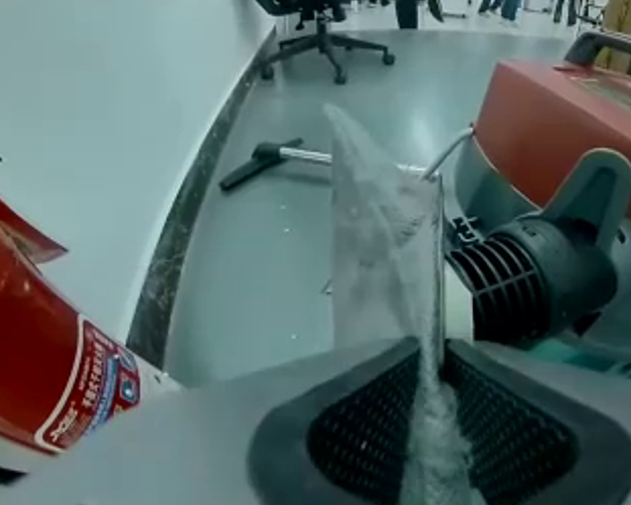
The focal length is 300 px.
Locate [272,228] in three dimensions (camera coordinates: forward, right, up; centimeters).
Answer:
(70.0, -9.4, 5.2)

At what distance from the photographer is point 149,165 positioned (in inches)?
23.42

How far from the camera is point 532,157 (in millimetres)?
135

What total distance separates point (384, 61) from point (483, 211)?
1.560 metres

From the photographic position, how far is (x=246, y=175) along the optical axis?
81.9 centimetres

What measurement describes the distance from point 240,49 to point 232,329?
1162 mm

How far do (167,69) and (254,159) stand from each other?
1.014ft

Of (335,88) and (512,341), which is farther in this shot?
(335,88)

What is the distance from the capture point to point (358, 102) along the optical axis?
112.0 centimetres

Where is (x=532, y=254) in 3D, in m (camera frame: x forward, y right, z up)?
(0.104, 0.087, -0.004)

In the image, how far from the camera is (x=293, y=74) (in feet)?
4.623

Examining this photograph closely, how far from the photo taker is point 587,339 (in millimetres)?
131

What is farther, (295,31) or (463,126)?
(295,31)

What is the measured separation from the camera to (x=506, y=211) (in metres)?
0.165

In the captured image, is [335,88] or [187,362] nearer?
[187,362]

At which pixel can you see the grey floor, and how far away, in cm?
(270, 272), 62.4 cm

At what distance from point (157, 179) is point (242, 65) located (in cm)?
87.6

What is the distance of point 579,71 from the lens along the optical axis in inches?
5.53
